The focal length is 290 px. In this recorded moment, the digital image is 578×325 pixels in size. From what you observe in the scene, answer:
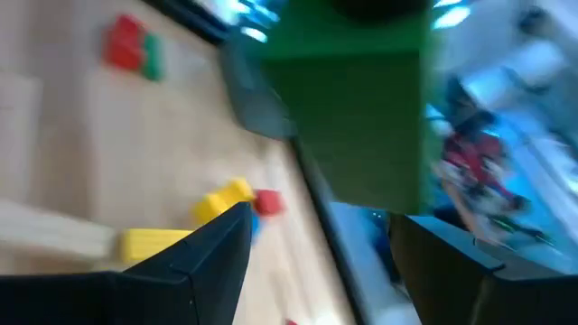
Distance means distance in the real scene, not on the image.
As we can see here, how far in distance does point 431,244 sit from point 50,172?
10.06 inches

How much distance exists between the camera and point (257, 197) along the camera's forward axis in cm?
36.4

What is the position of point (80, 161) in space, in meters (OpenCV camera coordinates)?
(-0.173, -0.002, 0.236)

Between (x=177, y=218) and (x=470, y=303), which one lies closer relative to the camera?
(x=470, y=303)

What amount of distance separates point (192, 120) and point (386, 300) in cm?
254.0

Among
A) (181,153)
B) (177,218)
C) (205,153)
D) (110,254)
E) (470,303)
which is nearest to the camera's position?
(470,303)

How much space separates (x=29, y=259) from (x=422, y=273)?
0.224 m

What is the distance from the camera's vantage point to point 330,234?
18.20 inches

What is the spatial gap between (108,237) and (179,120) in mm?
169

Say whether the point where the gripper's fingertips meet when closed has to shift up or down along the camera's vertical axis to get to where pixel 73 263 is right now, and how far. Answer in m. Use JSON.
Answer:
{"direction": "down", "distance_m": 0.049}

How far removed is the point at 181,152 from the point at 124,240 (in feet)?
0.422

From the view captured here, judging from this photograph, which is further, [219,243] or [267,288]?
[267,288]

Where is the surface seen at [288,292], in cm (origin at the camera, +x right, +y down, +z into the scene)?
(-0.7, 15.0, 34.0)

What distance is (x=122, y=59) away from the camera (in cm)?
31.5

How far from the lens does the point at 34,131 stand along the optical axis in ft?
0.725

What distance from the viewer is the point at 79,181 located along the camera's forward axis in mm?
227

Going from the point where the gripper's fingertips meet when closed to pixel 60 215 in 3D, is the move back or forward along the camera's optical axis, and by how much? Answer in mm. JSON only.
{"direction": "forward", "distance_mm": 83}

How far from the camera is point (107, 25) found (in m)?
0.342

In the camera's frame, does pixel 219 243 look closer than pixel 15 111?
Yes

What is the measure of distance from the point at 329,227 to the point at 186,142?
0.253 metres

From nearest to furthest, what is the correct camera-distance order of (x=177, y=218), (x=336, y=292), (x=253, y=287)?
(x=177, y=218)
(x=253, y=287)
(x=336, y=292)

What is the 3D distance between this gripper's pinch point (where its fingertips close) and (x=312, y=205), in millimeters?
384

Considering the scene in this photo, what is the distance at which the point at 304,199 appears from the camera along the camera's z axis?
1.581ft

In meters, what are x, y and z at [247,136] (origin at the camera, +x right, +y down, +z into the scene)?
(-0.071, -0.040, 0.451)

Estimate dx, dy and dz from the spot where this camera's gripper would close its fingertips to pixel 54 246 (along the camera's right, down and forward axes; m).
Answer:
(-0.160, 0.033, 0.073)

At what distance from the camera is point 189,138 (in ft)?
1.143

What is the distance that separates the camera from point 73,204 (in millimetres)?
215
